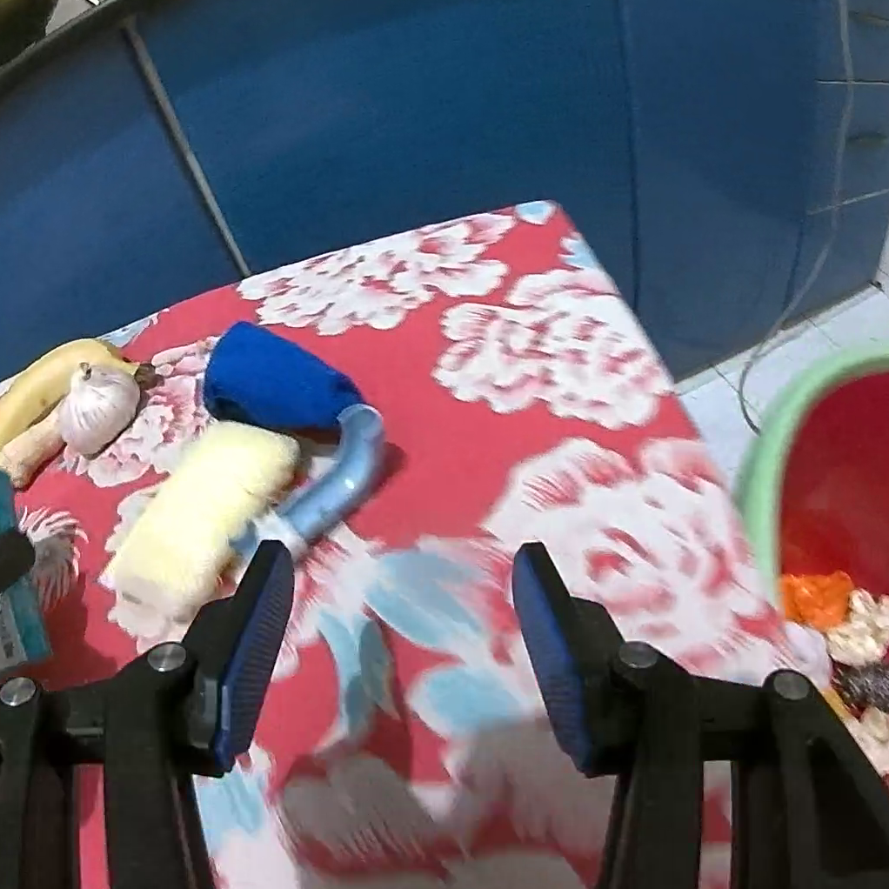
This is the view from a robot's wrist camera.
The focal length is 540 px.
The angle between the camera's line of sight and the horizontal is 49 degrees.
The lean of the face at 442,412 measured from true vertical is 90 degrees.
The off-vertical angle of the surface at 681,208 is 0 degrees.
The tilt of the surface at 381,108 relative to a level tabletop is 90 degrees.
